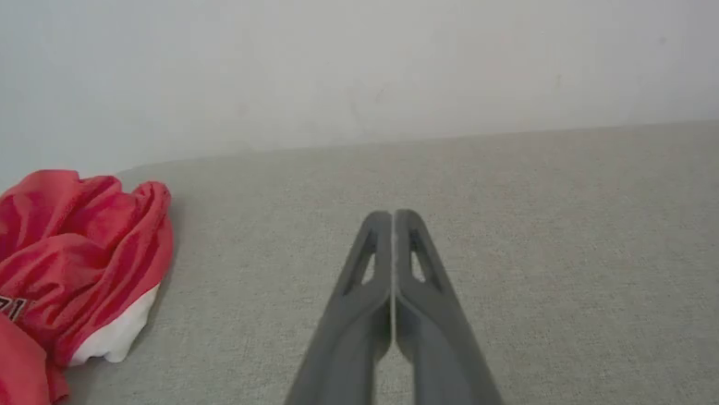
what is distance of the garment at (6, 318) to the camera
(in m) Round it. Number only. 0.25
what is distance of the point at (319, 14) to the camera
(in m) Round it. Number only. 0.51
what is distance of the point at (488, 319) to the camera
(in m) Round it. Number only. 0.26
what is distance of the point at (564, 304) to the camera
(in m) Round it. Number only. 0.25
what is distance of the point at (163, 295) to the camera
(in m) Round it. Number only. 0.32
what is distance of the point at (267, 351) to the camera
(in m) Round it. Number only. 0.27
